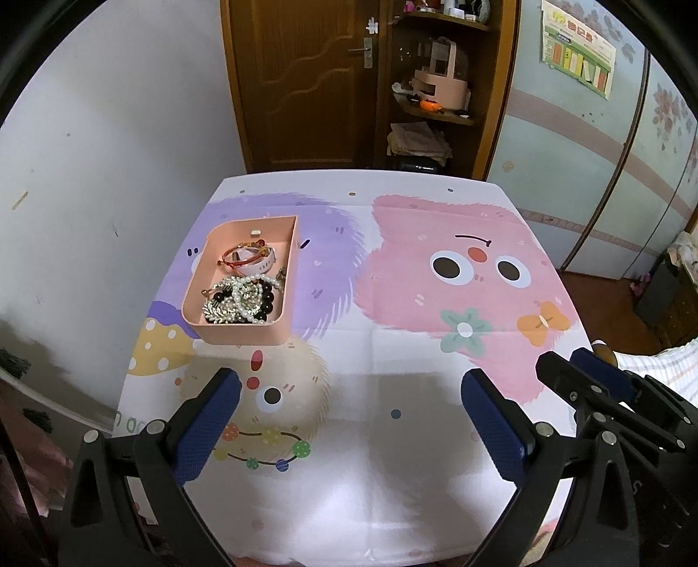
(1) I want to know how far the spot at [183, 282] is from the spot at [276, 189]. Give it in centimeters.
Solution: Around 26.6cm, point to point.
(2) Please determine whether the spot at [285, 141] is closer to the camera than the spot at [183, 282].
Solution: nope
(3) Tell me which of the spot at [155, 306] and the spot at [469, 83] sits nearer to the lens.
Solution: The spot at [155, 306] is nearer the lens.
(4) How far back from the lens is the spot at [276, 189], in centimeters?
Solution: Close to 50.2cm.
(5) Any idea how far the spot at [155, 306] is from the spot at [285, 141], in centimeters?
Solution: Just about 151.5cm.
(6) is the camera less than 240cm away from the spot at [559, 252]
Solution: yep
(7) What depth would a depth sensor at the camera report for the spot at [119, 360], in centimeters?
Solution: Around 67.3cm.
